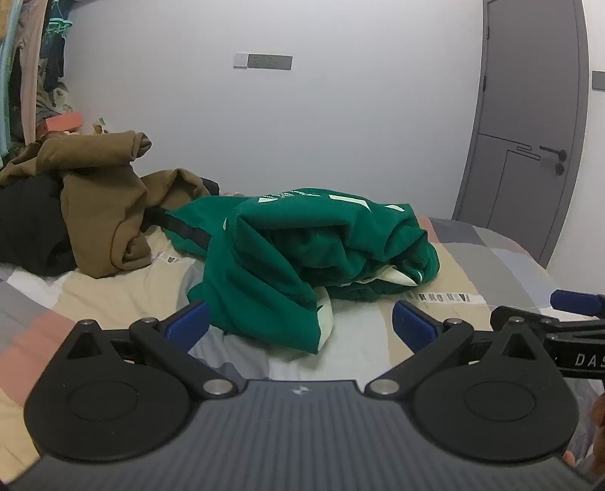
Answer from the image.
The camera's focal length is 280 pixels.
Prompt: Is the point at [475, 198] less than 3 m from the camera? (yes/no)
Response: Yes.

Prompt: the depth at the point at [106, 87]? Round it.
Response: Roughly 1.3 m.

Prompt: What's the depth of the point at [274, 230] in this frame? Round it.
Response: Roughly 0.3 m.

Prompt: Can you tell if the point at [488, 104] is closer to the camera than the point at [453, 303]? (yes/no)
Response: No.

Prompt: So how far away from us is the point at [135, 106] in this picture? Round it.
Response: Roughly 1.4 m.

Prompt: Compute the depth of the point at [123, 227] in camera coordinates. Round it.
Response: Roughly 0.4 m.

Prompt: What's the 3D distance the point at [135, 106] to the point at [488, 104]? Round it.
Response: Roughly 2.2 m.

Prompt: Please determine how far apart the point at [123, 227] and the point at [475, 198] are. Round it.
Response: Roughly 1.8 m.

